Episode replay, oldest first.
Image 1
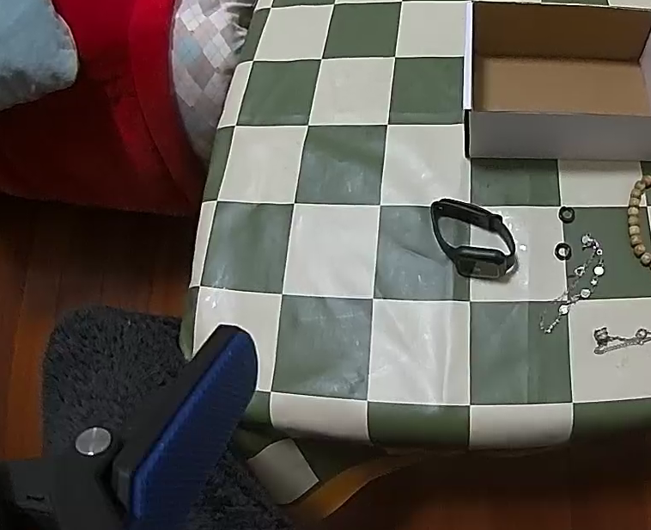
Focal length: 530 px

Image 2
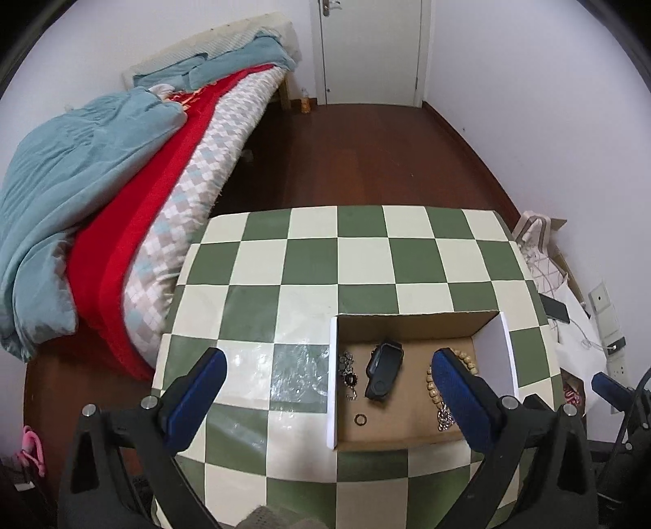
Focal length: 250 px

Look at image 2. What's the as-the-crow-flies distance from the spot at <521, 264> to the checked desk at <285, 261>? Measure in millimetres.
384 mm
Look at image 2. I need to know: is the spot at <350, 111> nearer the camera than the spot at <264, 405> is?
nope
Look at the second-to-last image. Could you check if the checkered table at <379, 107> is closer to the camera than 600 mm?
yep
